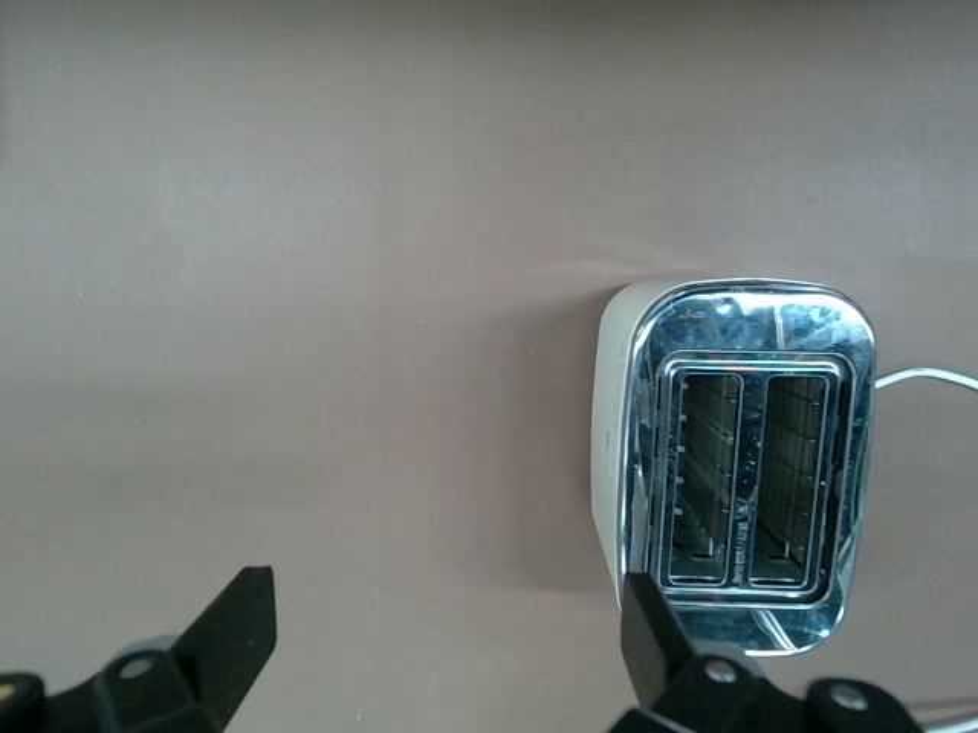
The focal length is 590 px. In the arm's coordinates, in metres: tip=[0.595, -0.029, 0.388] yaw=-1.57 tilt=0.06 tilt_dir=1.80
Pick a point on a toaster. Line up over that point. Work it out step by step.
Toaster: pixel (748, 458)
Going straight down, the gripper lands at: (502, 379)
Gap right in the picture ≈ 0.157 m
Gap up in the picture ≈ -0.024 m
Picture right, in the arm's axes = (cos(yaw), sin(yaw)) = (cos(-1.57), sin(-1.57)) = (0.001, -1.000)
Picture up, in the arm's axes = (-sin(yaw), cos(yaw)) = (1.000, 0.001)
Move = gap right × picture right + gap up × picture up = 0.157 × (0.001, -1.000) + (-0.024) × (1.000, 0.001) = (-0.024, -0.157) m
Target = tip + move = (0.595, -0.029) + (-0.024, -0.157) = (0.571, -0.186) m
Distance to move = √((-0.024)² + (-0.157)²) = 0.159 m
Lined up before the move (within 0.02 m)? 0.159 ≥ 0.02, so no
